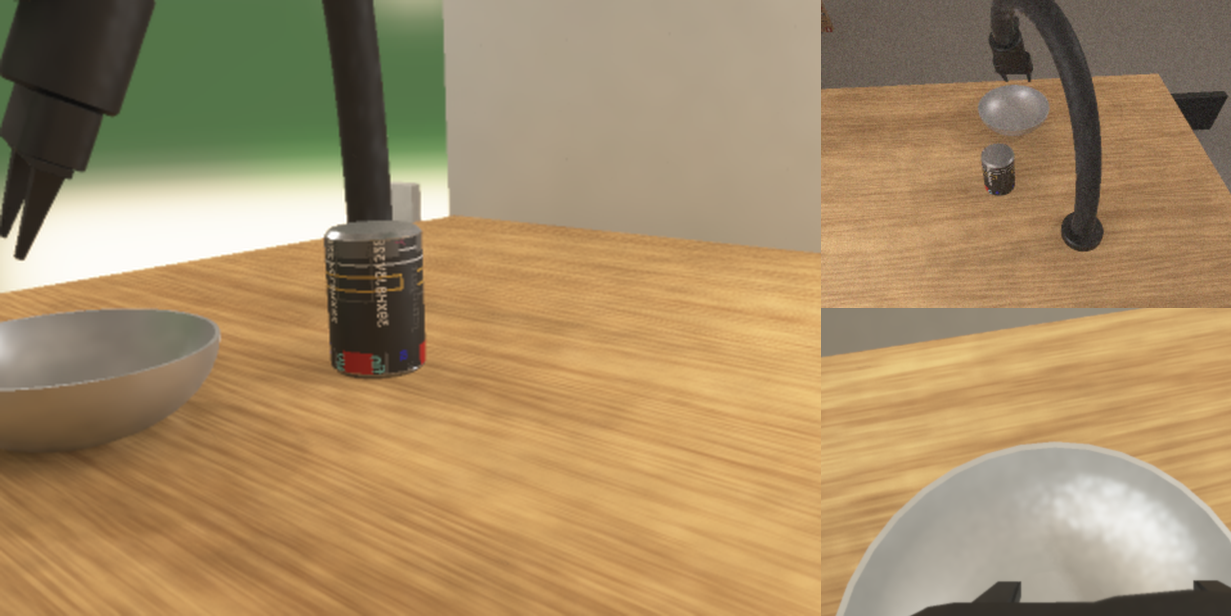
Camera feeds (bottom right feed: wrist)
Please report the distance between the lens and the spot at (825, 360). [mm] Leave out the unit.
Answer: 307
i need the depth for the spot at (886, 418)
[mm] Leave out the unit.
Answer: 295
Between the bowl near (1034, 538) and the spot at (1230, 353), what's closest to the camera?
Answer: bowl near (1034, 538)
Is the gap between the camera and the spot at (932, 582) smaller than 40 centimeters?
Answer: yes
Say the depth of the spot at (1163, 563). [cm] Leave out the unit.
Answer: 24.9
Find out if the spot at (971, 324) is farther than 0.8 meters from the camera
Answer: yes
